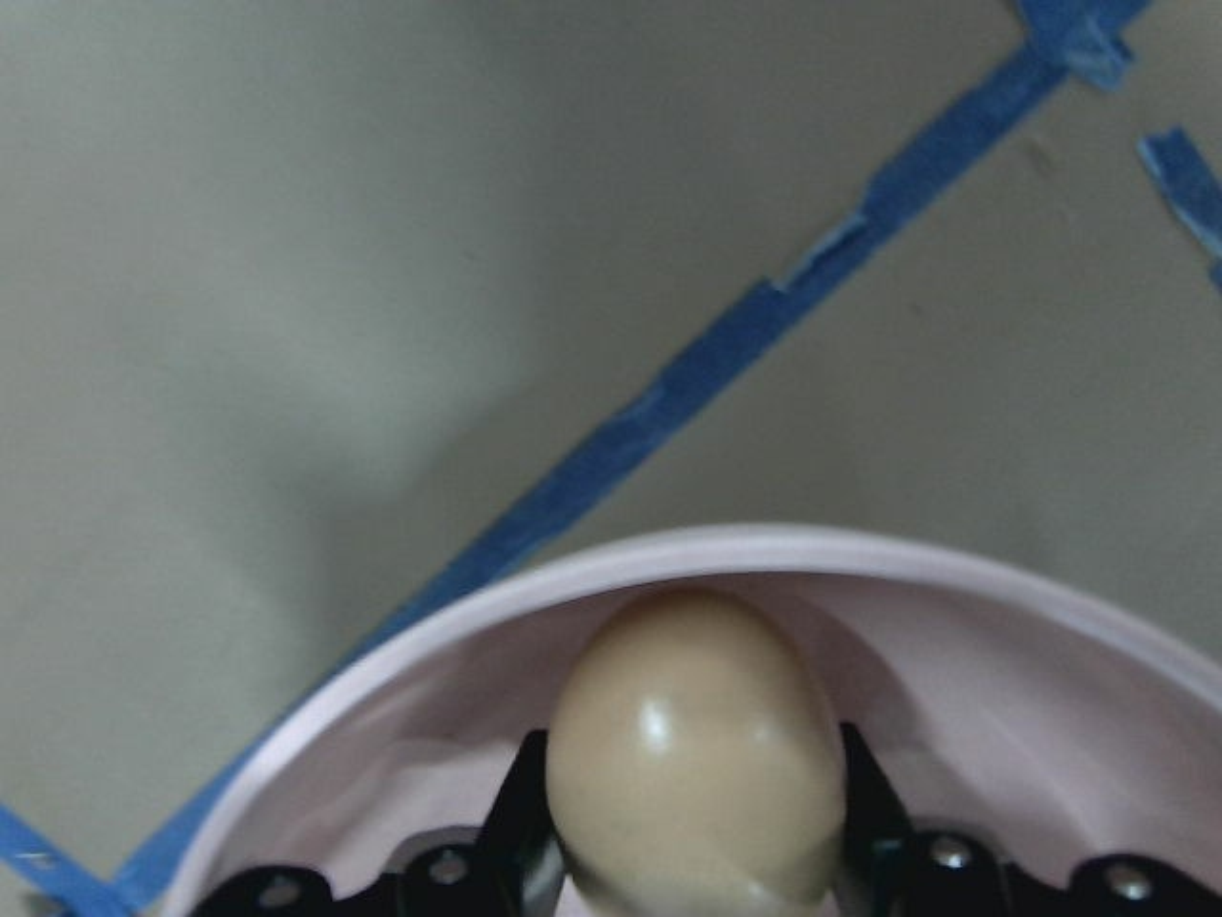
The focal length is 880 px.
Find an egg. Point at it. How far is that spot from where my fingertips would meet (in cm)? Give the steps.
Where the fingertips would meet: pixel (684, 778), depth ≈ 16.0 cm
Egg: pixel (694, 744), depth ≈ 12.2 cm
Ahead = object depth − fingertip depth = 12.2 − 16.0 = -3.8 cm
Right of the fingertips ≈ -0.2 cm
Down from the fingertips ≈ -1.9 cm
Distance = √(ahead² + right² + down²) = √((-3.8)² + (-0.2)² + (-1.9)²) = 4.3 cm
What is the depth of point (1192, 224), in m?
0.15
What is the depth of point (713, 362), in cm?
15.3
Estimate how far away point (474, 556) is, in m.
0.16
